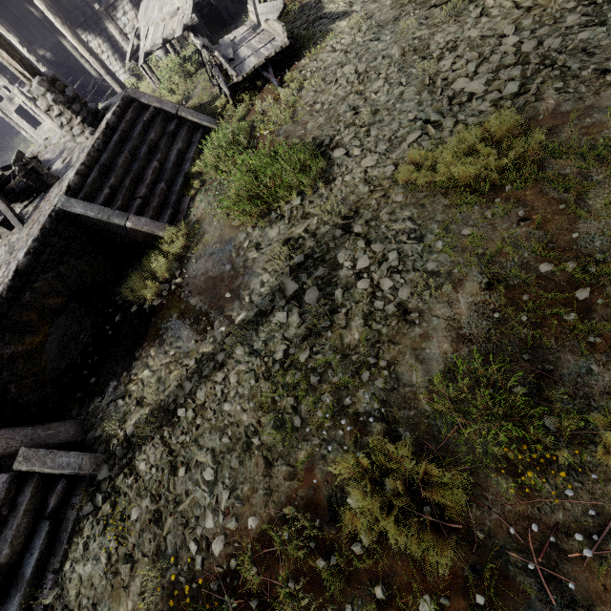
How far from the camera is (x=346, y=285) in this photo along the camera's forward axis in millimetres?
4039

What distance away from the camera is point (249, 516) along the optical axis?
326cm

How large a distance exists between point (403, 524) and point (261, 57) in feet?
30.8

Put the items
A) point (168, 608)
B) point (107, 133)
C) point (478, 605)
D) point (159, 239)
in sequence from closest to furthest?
point (478, 605) < point (168, 608) < point (159, 239) < point (107, 133)

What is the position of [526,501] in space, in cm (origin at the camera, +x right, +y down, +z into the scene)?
(178, 158, 246)

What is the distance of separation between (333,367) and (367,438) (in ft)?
2.80

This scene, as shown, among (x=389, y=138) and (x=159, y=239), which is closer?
(x=389, y=138)

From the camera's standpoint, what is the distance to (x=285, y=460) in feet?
11.0

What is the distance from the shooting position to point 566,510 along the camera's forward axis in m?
2.41

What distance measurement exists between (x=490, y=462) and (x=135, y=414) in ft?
15.4

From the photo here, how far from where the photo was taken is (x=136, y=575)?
352 centimetres

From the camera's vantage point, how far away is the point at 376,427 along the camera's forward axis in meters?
3.11

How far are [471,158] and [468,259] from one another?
52.2 inches

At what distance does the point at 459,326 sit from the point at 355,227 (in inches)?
79.3

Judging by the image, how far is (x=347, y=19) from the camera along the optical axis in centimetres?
759

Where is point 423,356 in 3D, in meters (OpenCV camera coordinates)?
(1.24, 0.54, 3.21)

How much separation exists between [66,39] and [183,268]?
1577 cm

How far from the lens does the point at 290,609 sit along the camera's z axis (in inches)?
108

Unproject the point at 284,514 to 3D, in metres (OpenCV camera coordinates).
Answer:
(-0.21, 2.12, 3.10)

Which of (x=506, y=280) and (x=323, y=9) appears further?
(x=323, y=9)

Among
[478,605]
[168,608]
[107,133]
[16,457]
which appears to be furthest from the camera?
[107,133]

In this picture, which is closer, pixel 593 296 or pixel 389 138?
pixel 593 296

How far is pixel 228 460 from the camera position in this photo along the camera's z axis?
3654mm
